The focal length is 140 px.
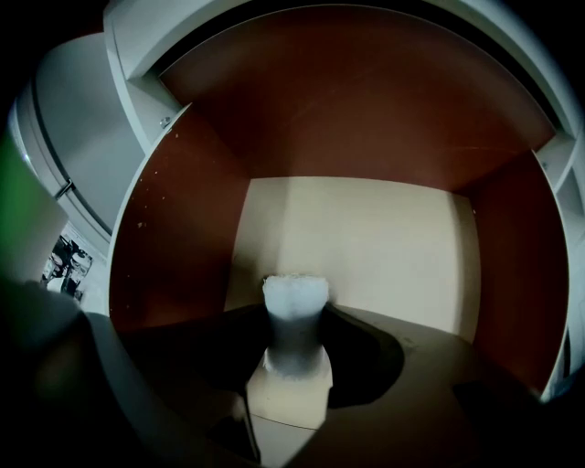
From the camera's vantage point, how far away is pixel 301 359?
0.284 feet

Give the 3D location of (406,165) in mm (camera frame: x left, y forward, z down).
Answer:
(-101, 98, -62)

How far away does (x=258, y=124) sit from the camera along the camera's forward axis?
0.081 metres

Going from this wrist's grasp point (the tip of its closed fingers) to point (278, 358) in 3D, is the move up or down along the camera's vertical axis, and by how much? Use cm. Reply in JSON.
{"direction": "down", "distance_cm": 4.8}

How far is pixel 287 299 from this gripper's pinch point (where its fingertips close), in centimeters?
2.0

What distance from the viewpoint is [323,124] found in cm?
7.8

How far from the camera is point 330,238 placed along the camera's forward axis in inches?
4.52

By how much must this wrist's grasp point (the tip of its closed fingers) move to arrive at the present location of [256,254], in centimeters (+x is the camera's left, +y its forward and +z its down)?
(2.7, 1.2, -3.5)

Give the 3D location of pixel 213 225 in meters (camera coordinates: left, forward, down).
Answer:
(0.062, 0.096, -0.007)

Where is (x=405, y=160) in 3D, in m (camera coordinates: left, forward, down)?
(-0.096, 0.092, -0.064)

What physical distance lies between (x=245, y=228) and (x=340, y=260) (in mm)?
90

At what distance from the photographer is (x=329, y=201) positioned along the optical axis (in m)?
0.123

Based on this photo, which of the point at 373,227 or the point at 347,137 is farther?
the point at 373,227

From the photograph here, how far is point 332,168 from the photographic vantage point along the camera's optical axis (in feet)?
0.390

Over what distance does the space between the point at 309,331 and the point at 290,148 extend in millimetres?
143

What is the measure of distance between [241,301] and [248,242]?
52 mm

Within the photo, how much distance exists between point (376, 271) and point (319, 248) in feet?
0.171

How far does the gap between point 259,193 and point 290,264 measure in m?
0.076

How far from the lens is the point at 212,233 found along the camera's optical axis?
0.316ft

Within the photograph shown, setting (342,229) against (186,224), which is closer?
(186,224)

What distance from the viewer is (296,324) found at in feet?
0.293

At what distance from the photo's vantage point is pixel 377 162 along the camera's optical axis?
10.3 cm

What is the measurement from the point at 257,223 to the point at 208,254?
0.050 metres

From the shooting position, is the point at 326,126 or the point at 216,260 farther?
the point at 216,260

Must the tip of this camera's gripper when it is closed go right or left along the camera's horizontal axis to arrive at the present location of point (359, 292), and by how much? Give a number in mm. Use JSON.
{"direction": "right", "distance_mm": 60}
